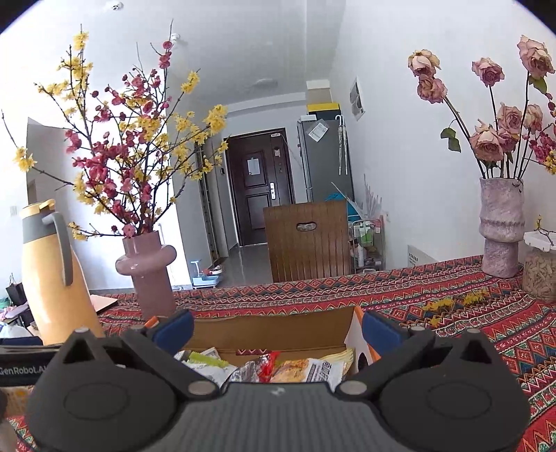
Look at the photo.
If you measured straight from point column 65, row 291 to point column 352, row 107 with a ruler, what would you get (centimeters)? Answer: 256.6
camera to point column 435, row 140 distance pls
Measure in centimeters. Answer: 92.8
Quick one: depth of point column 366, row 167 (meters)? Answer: 2.207
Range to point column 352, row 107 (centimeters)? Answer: 215.0
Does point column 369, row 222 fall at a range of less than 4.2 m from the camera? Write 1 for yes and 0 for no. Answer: 1
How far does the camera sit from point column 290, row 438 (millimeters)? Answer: 40
